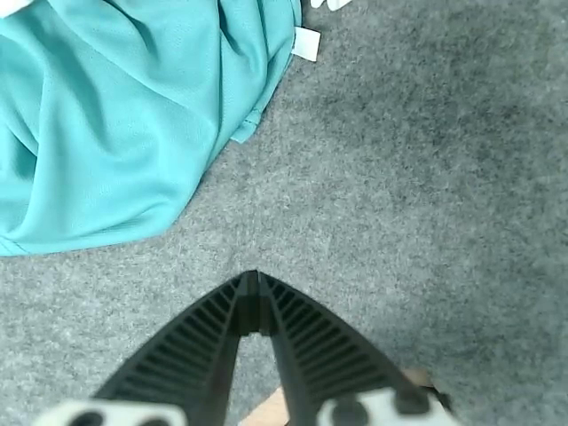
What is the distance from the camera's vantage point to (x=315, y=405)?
81 mm

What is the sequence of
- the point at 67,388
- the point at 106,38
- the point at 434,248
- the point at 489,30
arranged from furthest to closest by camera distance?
the point at 67,388 → the point at 434,248 → the point at 489,30 → the point at 106,38

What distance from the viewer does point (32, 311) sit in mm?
244

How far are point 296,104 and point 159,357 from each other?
0.499ft

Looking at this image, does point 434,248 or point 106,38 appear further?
point 434,248

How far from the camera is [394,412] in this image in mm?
72

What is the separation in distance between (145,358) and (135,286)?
0.514ft

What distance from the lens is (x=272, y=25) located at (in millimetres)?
183

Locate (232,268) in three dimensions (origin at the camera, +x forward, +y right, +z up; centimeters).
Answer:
(23.1, -2.9, -3.1)

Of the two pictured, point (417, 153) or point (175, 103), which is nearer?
point (175, 103)

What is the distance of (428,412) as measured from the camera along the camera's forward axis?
0.07 meters

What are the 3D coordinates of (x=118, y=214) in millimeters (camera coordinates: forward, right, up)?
(214, -88, 0)

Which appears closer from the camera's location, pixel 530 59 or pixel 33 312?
pixel 530 59

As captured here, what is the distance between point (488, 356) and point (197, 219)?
0.19 metres

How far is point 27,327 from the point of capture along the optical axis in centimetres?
24.7

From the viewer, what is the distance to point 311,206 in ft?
0.72

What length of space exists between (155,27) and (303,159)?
93 mm

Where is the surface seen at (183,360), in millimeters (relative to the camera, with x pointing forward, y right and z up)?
(91, -23, -33)

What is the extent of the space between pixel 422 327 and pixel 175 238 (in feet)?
0.50

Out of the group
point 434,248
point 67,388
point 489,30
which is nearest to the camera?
point 489,30

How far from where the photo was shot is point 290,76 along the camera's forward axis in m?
0.21

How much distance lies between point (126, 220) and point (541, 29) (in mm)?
232

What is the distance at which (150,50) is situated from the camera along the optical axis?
0.18 metres
